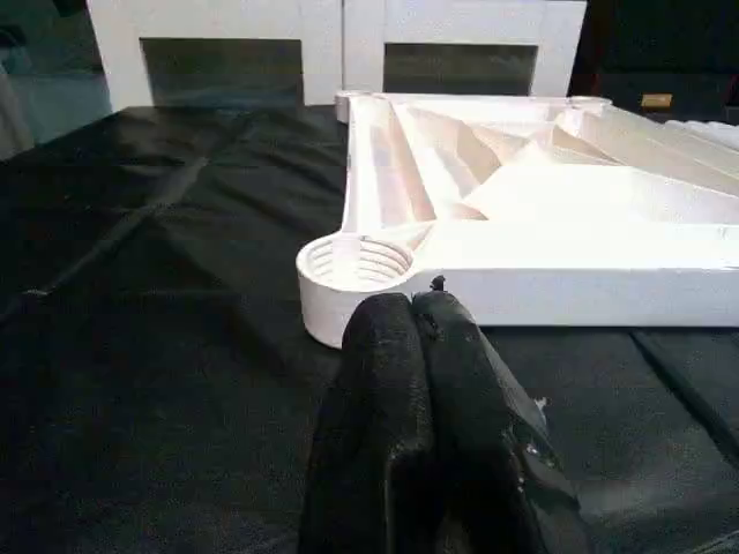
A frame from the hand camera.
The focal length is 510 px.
> Depth difference? point column 606, row 31 vs. point column 241, row 161. Report lengths in centimeters. Reply in plain English.
Point column 606, row 31 is farther from the camera than point column 241, row 161 by 38.8 centimeters.
> How far off is point column 211, row 444 from whoever took this picture, in centimeters? Reply in plain English.
From the viewpoint of this photo, point column 211, row 444 is 19.4 centimeters away.
> dist point column 659, row 76 to point column 553, row 73, in centimeters? Reply in plain English.
Point column 553, row 73 lies at a distance from point column 659, row 76 of about 27.4 centimeters.
> How far from the camera would you say point column 550, row 326 is, in centimeters? Reply in plain English.
Seen from the camera, point column 550, row 326 lies at a depth of 27.2 centimeters.
> Range to point column 553, row 73, in centimeters? Reply in plain English.
Measured from the camera, point column 553, row 73 is 82.4 centimeters away.
> What's the camera's distance to point column 114, row 202, in centimeters? Reply in plain English.
The camera sees point column 114, row 202 at a depth of 41.5 centimeters.
> Is point column 659, row 76 nearer than 60 centimeters to the camera or not? (Y/N)
N
